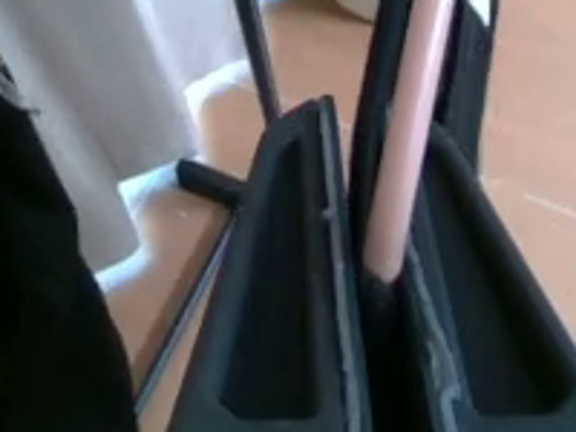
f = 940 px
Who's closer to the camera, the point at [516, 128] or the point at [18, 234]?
point at [18, 234]
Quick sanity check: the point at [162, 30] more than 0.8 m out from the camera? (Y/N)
Y
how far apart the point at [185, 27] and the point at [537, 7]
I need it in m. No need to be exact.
0.6
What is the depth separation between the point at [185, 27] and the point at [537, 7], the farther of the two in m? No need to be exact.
0.2
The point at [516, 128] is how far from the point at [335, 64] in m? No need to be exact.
0.3
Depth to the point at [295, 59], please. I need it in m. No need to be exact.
1.5
